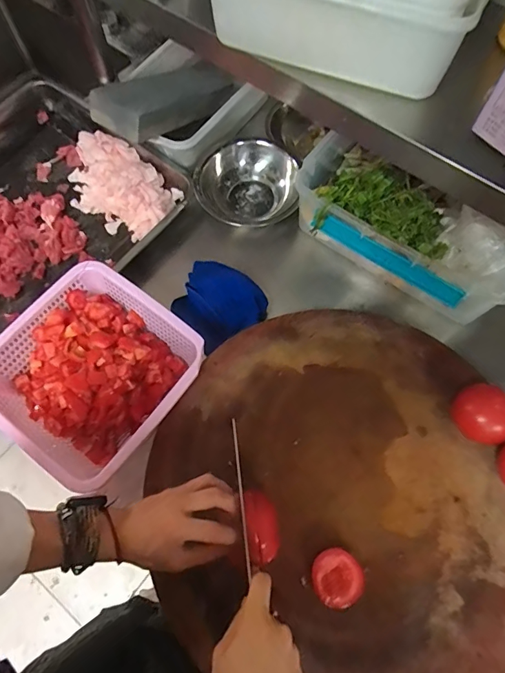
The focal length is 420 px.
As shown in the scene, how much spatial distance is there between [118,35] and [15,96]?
376mm

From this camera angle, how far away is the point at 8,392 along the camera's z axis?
618mm

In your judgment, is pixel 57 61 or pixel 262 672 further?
pixel 57 61

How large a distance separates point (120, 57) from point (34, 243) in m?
0.503

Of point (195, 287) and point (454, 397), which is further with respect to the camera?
point (195, 287)

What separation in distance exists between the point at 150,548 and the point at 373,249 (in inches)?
19.46

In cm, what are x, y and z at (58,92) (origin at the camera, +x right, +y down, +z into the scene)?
(-37.0, -46.5, 80.9)

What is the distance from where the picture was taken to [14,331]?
0.590 m

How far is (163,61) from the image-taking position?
0.877 m

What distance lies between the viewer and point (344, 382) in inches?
22.55

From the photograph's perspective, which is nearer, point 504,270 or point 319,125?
point 504,270

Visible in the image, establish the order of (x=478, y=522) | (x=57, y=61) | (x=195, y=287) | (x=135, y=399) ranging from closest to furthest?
1. (x=478, y=522)
2. (x=135, y=399)
3. (x=195, y=287)
4. (x=57, y=61)

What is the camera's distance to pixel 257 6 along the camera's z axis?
47.2 cm

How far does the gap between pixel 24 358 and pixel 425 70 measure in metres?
0.628

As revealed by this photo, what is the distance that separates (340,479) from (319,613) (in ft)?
0.478

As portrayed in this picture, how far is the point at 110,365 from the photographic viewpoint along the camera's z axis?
23.31 inches

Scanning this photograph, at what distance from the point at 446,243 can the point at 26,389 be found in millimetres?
660

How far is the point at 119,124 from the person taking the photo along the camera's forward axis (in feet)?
2.328

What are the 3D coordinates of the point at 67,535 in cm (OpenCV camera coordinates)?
(-18.2, 19.6, 41.8)

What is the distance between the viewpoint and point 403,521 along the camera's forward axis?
0.508 meters

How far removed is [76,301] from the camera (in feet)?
2.078

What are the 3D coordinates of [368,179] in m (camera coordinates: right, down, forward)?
(0.184, -0.250, 0.673)

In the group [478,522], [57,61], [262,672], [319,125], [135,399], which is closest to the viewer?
[262,672]
